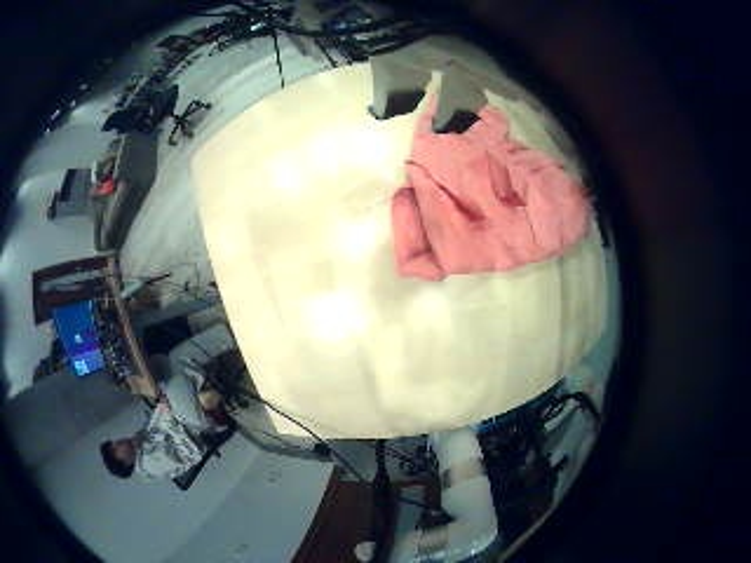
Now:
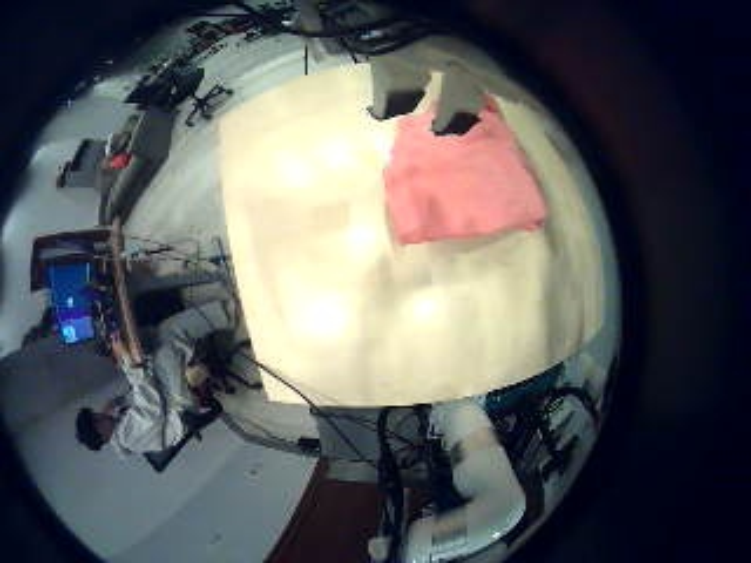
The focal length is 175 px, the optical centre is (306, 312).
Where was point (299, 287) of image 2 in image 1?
[292, 343]
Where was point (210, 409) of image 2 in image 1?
[226, 427]
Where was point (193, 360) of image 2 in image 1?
[205, 385]
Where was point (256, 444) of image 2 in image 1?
[274, 453]
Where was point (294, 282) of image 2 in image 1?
[287, 338]
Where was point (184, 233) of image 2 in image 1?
[181, 256]
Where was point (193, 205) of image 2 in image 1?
[186, 227]
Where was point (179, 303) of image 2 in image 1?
[185, 329]
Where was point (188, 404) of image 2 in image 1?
[205, 427]
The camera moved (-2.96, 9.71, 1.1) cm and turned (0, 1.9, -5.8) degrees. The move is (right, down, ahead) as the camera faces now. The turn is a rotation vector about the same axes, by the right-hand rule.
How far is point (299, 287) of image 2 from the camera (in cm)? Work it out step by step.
In image 1: (292, 343)
Lens distortion: small
Corrected for the turn = (292, 343) rotated by (0, -1.9, 5.8) degrees = (283, 341)
Disparity in y = 341 - 287 = 54 px
Pixels from centre = 341 - 312 = 29 px
Depth = (focal length × move down - pixels from centre × move ahead) / disparity = (175 × 9.71 - 29 × 1.1) / 54 = (1699.25 - 31.9) / 54 = 1667.35 / 54 = 30.9 cm
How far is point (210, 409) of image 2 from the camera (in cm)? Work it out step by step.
In image 1: (226, 427)
Lens distortion: too large to triangulate
Estimated depth ≈ 100.2 cm
